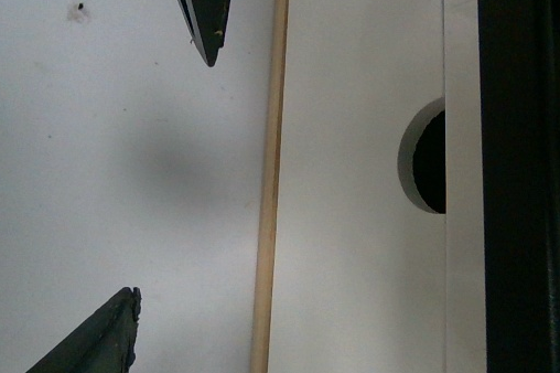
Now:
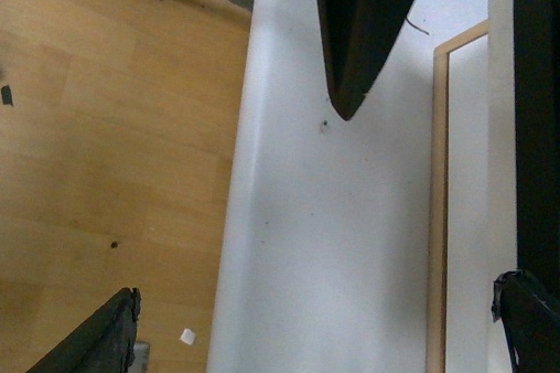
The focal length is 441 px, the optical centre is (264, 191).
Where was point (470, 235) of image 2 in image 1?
[300, 161]
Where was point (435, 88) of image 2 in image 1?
out of view
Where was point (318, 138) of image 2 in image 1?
[65, 27]
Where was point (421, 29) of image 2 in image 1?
out of view
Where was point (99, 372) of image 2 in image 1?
on the gripper
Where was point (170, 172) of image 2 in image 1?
hidden
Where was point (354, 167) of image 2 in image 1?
[133, 71]
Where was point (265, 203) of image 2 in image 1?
out of view
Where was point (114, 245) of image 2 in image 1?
hidden
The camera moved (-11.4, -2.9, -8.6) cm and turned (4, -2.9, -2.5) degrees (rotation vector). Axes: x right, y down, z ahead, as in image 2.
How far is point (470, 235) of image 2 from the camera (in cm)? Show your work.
Match in image 1: (300, 161)
Lens distortion: small
With the camera's turn undone = (300, 161) rotated by (-4, 2.9, 2.5) degrees = (323, 194)
Disparity in x = 323 - 470 = -147 px
Pixels from centre = 323 - 264 = 59 px
Depth = (focal length * move right - pixels from centre * move ahead) / disparity = (441 * (-11.4) - 59 * (-8.6)) / (-147) = (-5027.4 - (-507.4)) / (-147) = -4520 / (-147) = 30.7 cm
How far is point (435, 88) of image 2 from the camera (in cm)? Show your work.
Match in image 1: out of view, so can't triangulate
Depth by eye ≈ 36.3 cm
